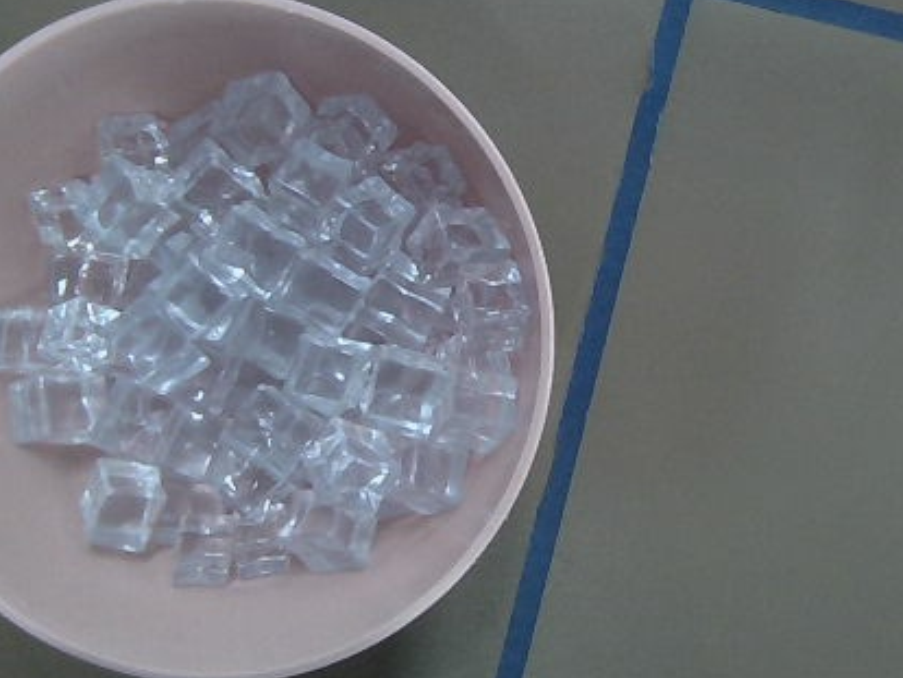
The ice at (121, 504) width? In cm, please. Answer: 2.5 centimetres
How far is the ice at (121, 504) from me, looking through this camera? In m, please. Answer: 0.343 metres
